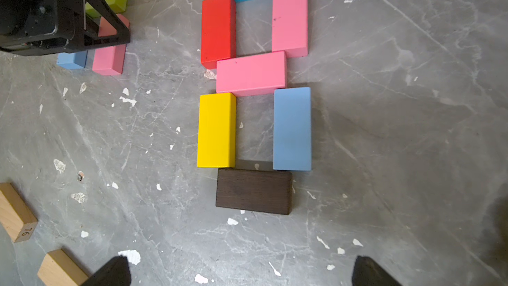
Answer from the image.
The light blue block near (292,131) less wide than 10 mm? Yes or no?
no
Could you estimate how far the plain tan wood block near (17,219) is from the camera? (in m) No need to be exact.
Somewhere near 0.26 m.
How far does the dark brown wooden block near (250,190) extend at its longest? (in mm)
About 59 mm, I think.
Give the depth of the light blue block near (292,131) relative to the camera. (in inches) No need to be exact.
It's roughly 7 in from the lens.
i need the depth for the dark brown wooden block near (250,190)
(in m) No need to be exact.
Somewhere near 0.18 m.
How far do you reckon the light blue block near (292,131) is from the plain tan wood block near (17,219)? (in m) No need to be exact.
The distance is about 0.31 m.
